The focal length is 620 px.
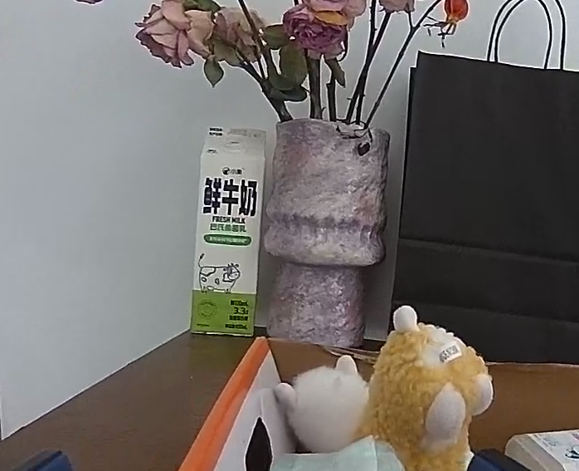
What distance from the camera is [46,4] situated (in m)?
0.832

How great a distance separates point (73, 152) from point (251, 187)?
0.304 metres

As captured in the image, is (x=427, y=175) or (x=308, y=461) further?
(x=427, y=175)

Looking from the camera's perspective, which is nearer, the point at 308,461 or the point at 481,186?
the point at 308,461

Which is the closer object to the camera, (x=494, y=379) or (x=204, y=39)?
(x=494, y=379)

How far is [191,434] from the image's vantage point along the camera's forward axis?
40.0 cm

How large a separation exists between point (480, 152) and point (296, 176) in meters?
0.195

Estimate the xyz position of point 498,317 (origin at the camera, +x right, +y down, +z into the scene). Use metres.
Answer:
(0.217, 0.082, 0.613)

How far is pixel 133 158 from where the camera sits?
2.664 feet

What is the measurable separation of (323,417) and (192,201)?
0.505 metres

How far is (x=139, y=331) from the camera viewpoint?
821 mm

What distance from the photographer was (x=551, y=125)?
60.6cm

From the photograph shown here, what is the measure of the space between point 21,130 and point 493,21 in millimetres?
665

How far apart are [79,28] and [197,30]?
1.141 feet

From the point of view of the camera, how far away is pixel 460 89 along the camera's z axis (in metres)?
0.629

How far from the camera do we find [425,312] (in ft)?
2.061

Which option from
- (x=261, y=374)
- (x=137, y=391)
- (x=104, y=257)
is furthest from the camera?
(x=104, y=257)

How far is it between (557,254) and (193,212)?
448mm

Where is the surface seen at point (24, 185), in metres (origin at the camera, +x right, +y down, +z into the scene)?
(-0.385, -0.079, 0.849)

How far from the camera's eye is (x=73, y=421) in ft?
1.310

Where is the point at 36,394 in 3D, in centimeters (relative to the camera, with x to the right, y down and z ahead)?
(-38.3, 23.5, 86.2)

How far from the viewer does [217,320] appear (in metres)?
0.692

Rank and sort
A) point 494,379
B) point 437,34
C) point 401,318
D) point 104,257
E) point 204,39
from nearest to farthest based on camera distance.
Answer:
point 401,318 < point 494,379 < point 204,39 < point 437,34 < point 104,257
